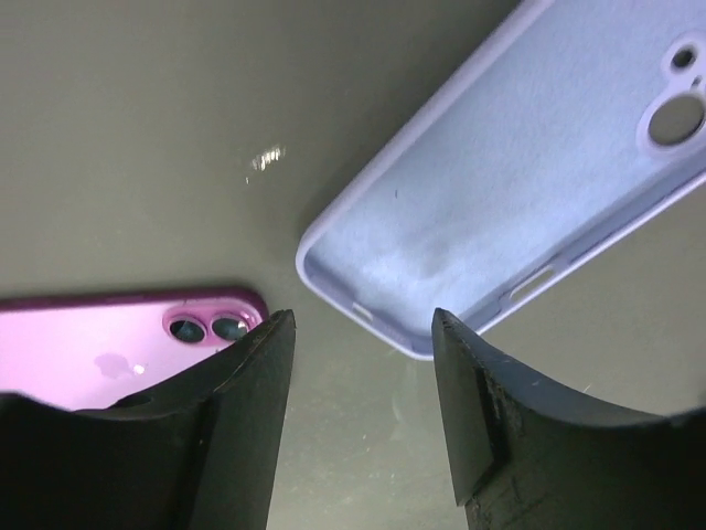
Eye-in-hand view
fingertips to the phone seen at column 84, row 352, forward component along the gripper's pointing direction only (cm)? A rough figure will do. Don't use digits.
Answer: One centimetre
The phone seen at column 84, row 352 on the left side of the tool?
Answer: Yes
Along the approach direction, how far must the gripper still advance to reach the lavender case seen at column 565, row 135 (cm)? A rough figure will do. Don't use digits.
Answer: Three centimetres
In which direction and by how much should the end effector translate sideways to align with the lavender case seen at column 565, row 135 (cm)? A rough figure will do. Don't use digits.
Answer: Right: six centimetres
